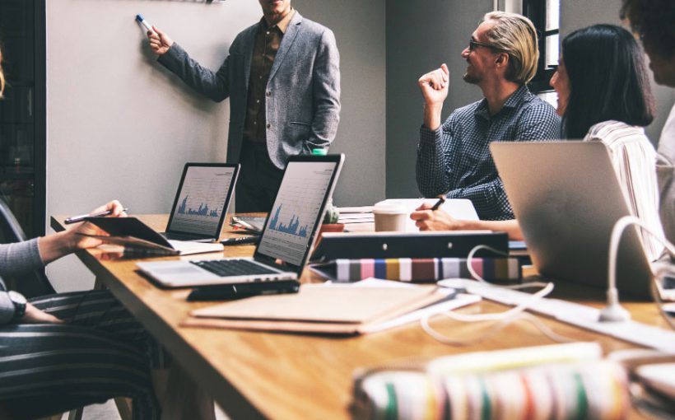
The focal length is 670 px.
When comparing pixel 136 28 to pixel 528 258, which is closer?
pixel 528 258

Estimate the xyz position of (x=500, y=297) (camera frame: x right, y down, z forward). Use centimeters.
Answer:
(22, 12, 91)

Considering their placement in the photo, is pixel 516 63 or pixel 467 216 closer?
pixel 467 216

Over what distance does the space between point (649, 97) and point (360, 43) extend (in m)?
3.49

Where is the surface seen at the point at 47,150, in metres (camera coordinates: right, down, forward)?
(-1.27, -0.26, 2.92)

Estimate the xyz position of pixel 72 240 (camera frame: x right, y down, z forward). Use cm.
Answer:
(-62, 7, 156)

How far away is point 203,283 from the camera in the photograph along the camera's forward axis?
1026mm

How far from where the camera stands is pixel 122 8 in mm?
2986

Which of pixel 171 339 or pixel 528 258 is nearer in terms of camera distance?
pixel 171 339

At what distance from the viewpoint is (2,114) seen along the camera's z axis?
3.08 meters

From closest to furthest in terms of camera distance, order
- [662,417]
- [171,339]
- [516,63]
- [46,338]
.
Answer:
[662,417] → [171,339] → [46,338] → [516,63]

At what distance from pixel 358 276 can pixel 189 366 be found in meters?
0.41

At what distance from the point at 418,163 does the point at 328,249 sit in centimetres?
148

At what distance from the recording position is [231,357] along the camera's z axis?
640 millimetres

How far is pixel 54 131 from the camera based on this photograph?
9.62 feet

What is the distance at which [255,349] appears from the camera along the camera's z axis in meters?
0.67

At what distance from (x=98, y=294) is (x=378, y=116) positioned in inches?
140

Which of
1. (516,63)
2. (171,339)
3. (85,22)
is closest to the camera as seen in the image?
(171,339)

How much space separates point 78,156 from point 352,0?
2551 millimetres

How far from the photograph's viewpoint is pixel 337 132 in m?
4.83

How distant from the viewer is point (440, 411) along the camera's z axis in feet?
1.22

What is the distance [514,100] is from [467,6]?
1.69 meters

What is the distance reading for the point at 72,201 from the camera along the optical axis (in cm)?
297
